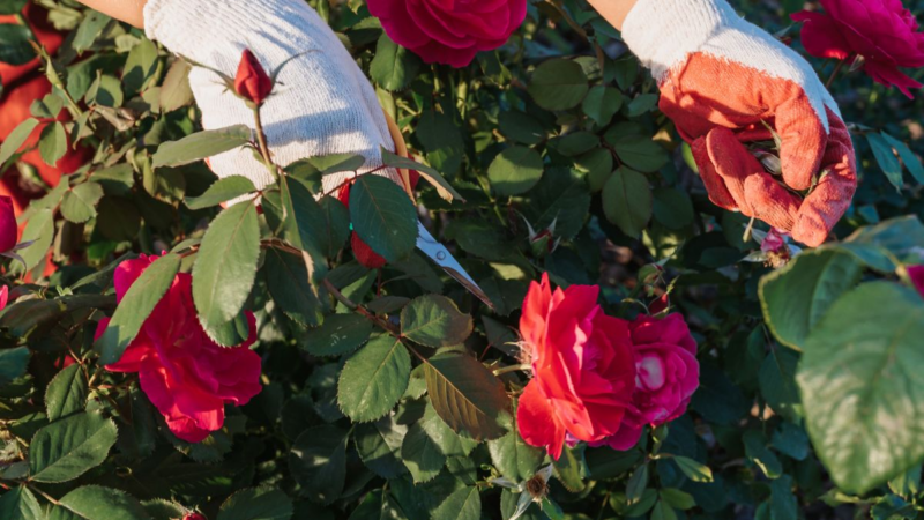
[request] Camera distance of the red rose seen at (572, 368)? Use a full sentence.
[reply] The estimated depth of the red rose seen at (572, 368) from the camera is 55.6 centimetres.
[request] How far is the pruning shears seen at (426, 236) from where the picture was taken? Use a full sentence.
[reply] The pruning shears seen at (426, 236) lies at roughly 69.0 centimetres from the camera.
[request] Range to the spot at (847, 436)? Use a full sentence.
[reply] The estimated depth of the spot at (847, 436) from the camera is 40.0 centimetres.
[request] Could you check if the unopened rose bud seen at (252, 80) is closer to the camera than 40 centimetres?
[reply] Nope
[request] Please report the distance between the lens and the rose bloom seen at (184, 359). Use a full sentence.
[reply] The camera is separated from the rose bloom seen at (184, 359) by 57.9 centimetres.
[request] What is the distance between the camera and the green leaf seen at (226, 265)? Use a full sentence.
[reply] The estimated depth of the green leaf seen at (226, 265) from the camera is 53.6 centimetres.
